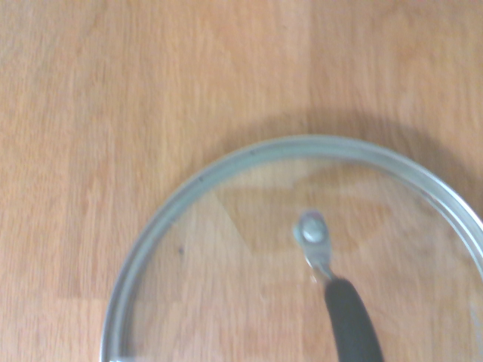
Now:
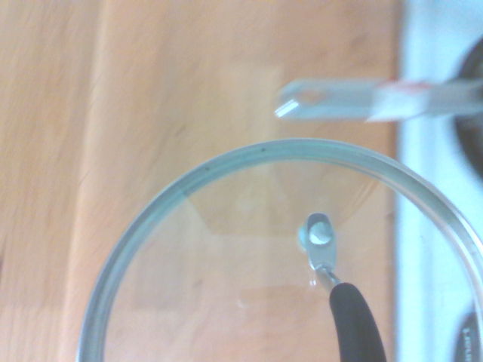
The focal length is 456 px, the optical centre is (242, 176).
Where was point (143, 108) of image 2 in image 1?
out of view
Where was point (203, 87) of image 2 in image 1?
out of view
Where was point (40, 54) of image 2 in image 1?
out of view
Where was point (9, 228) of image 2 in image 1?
out of view
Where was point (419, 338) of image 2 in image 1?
out of view
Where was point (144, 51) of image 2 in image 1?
out of view
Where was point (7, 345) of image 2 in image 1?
out of view
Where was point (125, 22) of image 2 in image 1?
out of view
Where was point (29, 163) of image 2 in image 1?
out of view
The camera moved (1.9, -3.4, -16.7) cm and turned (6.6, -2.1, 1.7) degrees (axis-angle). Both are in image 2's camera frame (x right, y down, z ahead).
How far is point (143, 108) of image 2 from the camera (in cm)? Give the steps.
Same point in image 1: out of view, so can't triangulate
Estimated depth ~ 37.9 cm
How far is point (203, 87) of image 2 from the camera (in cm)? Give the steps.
Same point in image 1: out of view, so can't triangulate
Estimated depth ~ 38.3 cm
